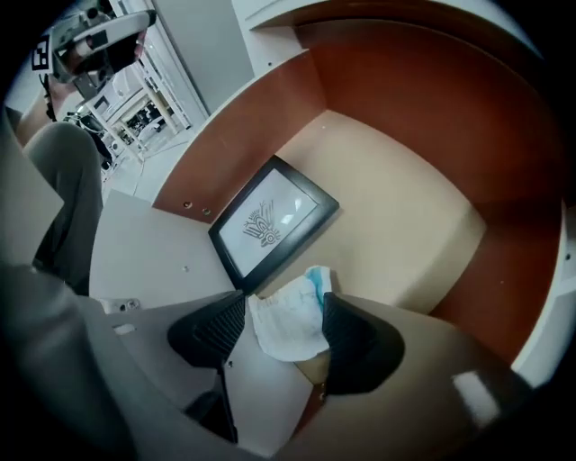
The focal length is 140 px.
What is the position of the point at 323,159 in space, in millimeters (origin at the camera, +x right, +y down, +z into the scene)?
(47, -85, 157)

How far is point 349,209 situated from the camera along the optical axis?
0.437 ft

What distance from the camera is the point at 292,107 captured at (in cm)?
15.1

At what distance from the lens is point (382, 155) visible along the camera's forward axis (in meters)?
0.129

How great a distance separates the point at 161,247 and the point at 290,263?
151 mm

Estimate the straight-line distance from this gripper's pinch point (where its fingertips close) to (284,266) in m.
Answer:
0.043

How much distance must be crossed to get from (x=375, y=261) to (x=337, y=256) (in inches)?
1.46

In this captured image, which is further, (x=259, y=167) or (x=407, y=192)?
(x=259, y=167)

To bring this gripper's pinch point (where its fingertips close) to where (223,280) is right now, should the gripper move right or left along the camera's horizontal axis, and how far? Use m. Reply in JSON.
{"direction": "left", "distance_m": 0.077}

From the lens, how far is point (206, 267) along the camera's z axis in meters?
0.162

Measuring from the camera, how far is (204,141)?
131 millimetres

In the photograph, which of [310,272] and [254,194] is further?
[254,194]

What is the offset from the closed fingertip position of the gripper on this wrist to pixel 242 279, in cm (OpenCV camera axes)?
(-4.9, 1.3, 5.8)

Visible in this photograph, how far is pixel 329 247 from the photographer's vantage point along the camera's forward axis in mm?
134

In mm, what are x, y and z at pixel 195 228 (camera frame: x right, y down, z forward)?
(-140, 0, 189)

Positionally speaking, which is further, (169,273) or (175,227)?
(175,227)

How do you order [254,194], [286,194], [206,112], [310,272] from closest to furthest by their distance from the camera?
1. [310,272]
2. [286,194]
3. [254,194]
4. [206,112]

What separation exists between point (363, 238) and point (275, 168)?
13.3 cm

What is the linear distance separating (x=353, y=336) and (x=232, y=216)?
18.8 centimetres

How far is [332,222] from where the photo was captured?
0.138 meters

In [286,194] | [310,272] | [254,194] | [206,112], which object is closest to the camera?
[310,272]

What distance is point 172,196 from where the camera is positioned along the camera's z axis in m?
0.150

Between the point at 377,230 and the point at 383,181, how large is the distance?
5.6 centimetres

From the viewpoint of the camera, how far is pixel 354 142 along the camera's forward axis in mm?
145

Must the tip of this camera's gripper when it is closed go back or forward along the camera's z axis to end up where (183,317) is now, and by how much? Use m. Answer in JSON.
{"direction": "back", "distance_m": 0.065}

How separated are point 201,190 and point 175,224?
0.061 metres

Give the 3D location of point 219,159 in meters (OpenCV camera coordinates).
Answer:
(-0.088, -0.090, 0.158)
